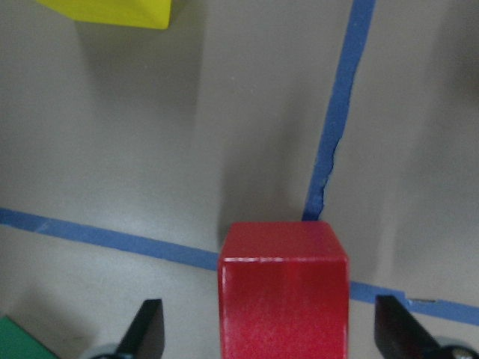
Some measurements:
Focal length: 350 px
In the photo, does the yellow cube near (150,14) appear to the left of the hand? yes
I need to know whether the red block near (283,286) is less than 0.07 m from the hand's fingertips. yes
